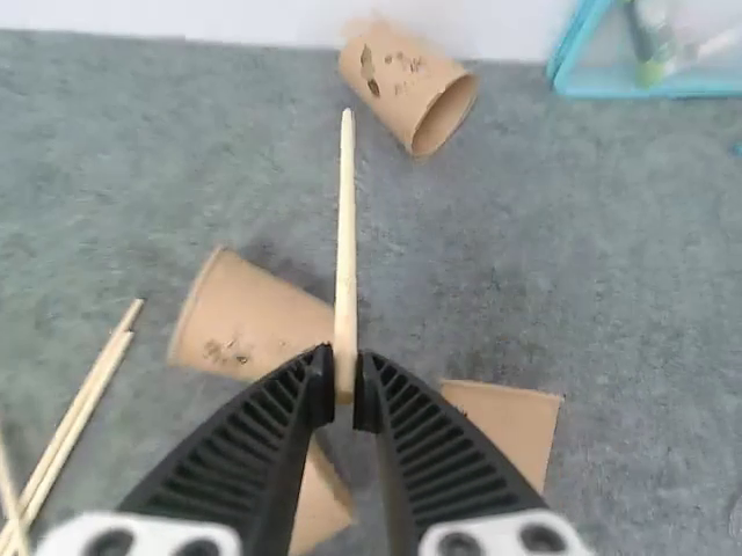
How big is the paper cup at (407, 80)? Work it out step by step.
Physical size ≈ 10.1 cm
Edges: (360, 33), (455, 128)
Apparent size = sqrt((455 - 360)^2 + (128 - 33)^2) = 134 px
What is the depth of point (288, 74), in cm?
41.7
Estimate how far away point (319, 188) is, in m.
0.386
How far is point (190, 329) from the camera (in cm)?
27.1
